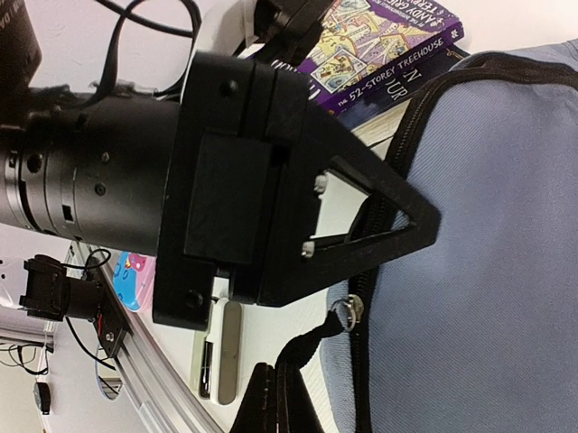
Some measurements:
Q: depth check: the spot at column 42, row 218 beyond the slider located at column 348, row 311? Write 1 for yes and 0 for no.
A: 0
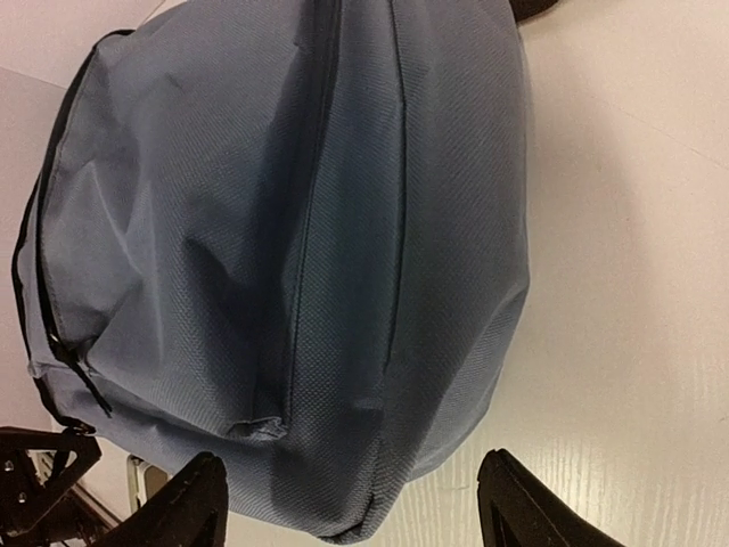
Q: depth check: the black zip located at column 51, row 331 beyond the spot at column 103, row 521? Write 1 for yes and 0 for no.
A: 0
